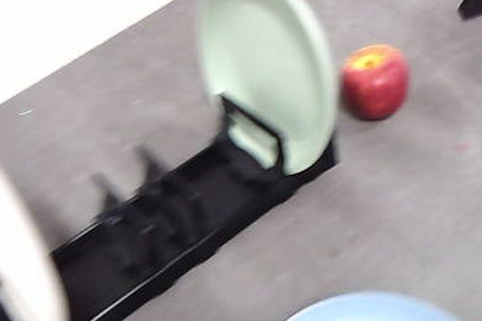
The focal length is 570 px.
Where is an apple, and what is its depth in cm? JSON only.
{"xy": [376, 70], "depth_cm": 59.5}
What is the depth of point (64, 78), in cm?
80.5
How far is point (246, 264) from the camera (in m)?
0.549
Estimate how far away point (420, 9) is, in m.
0.746
